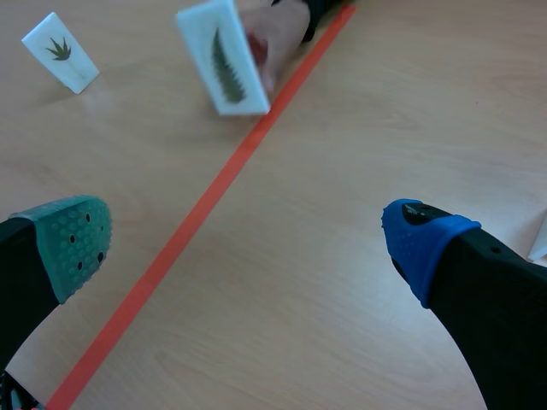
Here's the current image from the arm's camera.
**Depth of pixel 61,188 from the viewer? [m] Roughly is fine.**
0.40 m

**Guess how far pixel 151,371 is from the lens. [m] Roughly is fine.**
0.28 m

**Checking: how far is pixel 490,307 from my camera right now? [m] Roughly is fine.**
0.07 m

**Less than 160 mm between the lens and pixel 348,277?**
no

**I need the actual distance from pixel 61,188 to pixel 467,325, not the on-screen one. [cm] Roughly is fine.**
45 cm

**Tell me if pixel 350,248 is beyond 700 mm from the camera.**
no

